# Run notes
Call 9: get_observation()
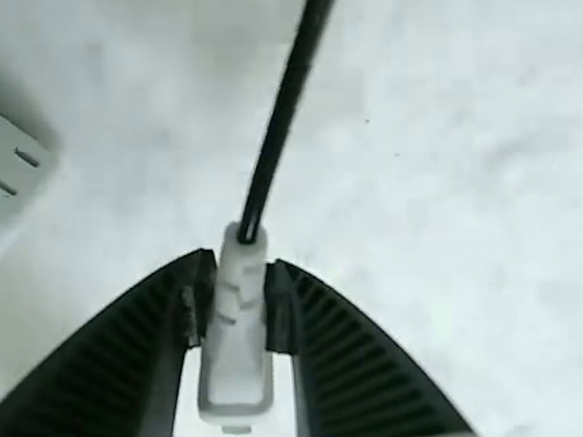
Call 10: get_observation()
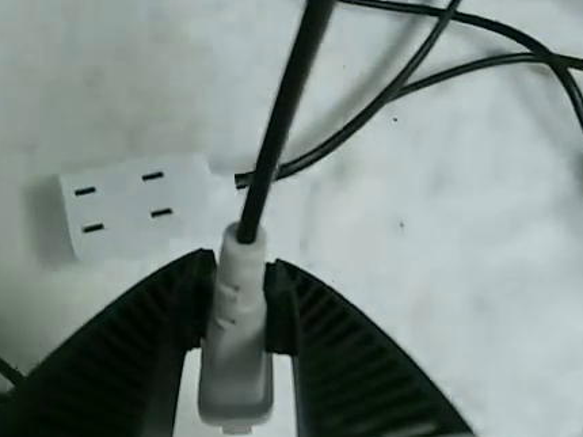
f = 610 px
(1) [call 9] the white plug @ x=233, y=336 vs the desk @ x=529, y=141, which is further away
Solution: the desk
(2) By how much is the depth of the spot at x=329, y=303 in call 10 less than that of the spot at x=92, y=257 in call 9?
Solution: 7.2 centimeters
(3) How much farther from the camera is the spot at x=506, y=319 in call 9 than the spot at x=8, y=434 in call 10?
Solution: 10.8 centimeters
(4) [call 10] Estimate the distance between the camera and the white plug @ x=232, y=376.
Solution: 12.7 centimeters
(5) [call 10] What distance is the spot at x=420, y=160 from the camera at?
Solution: 21.9 centimeters
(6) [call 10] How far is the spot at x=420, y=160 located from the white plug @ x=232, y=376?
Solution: 12.2 centimeters
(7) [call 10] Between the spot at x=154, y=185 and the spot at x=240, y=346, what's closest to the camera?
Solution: the spot at x=240, y=346
